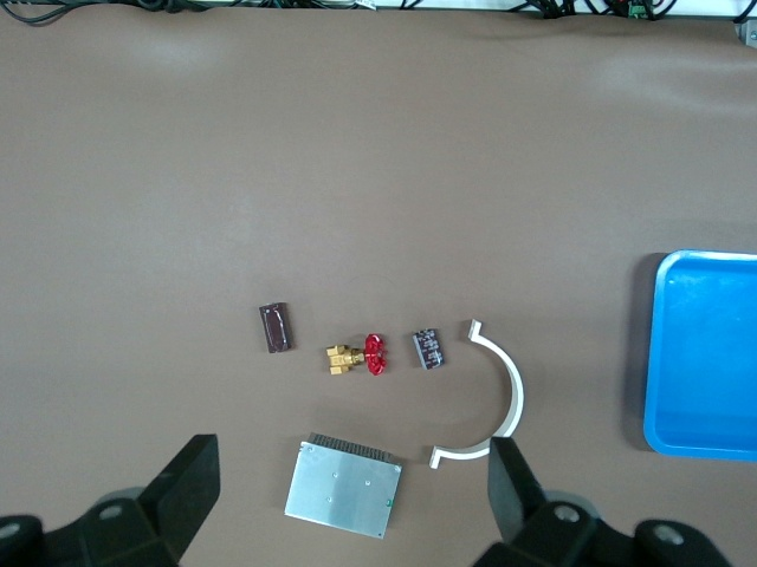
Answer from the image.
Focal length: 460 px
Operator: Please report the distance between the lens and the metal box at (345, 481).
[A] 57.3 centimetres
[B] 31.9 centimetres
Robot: A
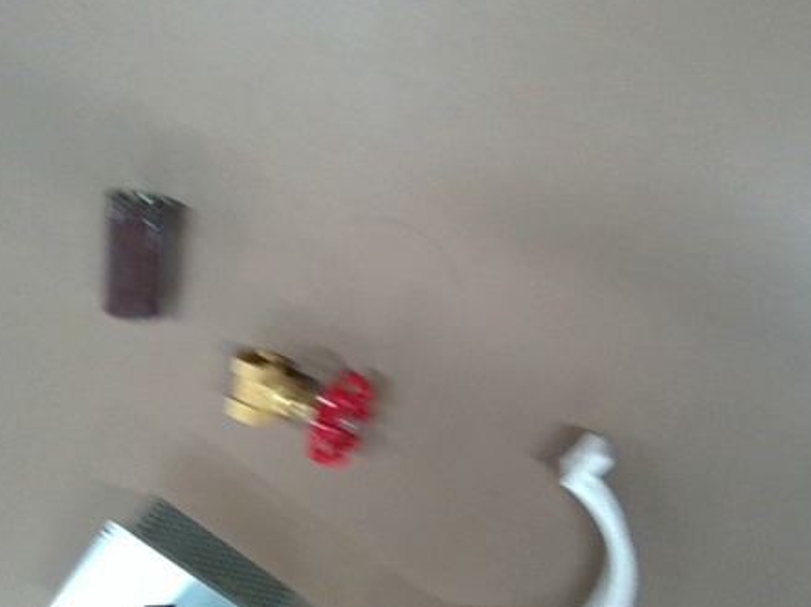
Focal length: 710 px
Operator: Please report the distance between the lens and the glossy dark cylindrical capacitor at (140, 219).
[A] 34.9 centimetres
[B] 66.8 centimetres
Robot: A
